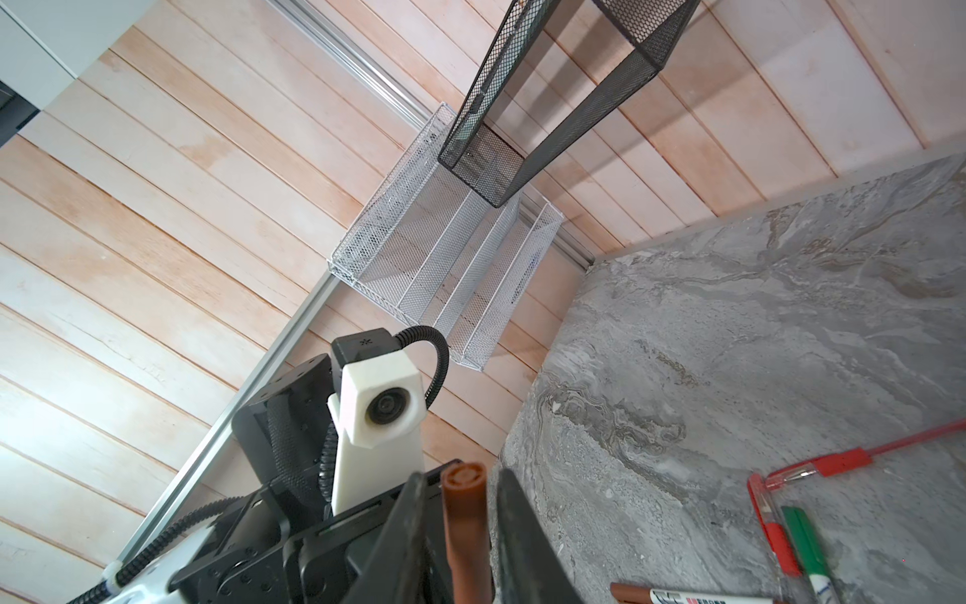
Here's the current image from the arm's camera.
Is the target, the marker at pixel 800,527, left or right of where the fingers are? right
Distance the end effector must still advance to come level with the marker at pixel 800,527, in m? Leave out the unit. 0.081
